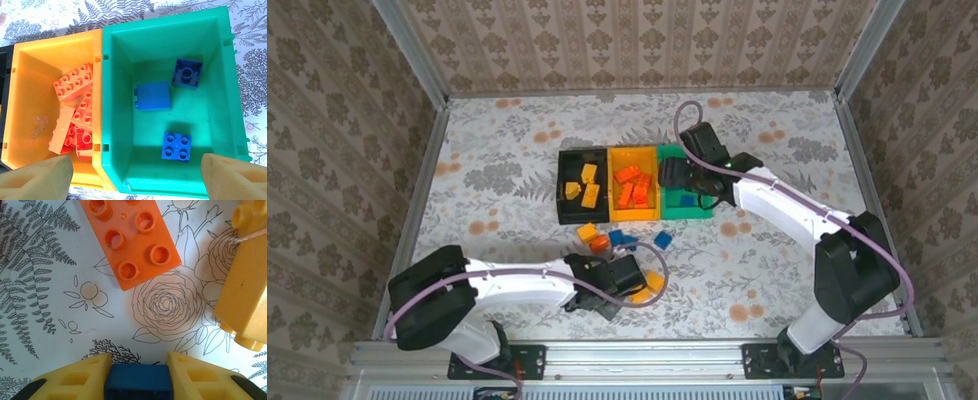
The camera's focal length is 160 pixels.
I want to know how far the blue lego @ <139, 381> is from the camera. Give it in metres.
0.076 m.
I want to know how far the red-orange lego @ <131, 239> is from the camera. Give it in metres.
0.075 m.
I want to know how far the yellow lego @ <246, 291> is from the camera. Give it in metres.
0.061 m.
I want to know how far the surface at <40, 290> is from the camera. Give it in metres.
0.097 m.
